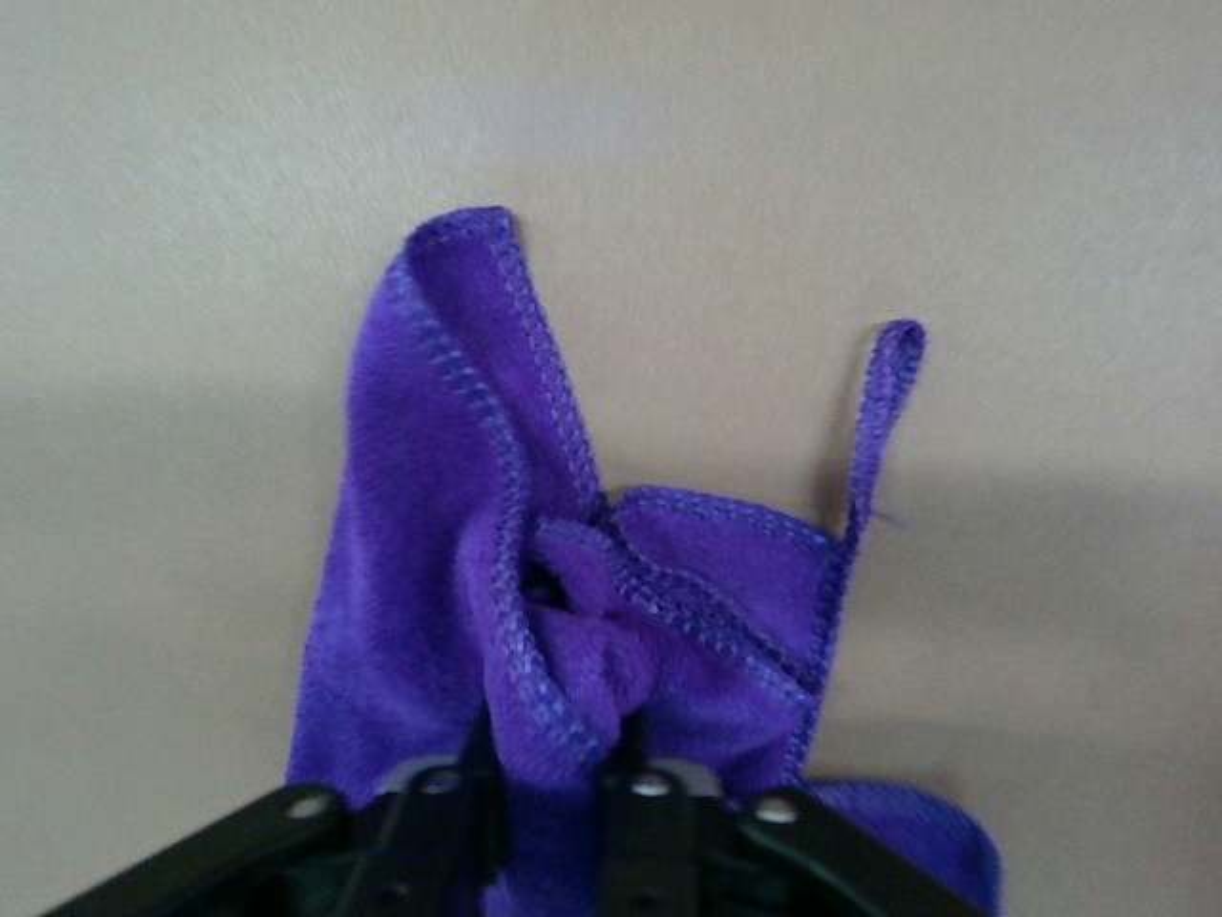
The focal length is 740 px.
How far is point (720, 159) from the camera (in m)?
0.149
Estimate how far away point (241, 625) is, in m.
0.173
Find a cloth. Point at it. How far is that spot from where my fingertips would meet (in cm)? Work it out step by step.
Where the fingertips would meet: pixel (567, 730), depth: about 16.4 cm
Cloth: pixel (485, 577), depth: about 12.7 cm
Forward = object depth - fingertip depth = 12.7 - 16.4 = -3.7 cm
Right of the fingertips: about -1.2 cm
Down from the fingertips: about -4.0 cm
Straight-line distance = sqrt(forward^2 + right^2 + down^2) = sqrt((-3.7)^2 + (-1.2)^2 + (-4.0)^2) = 5.6 cm
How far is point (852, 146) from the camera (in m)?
0.146
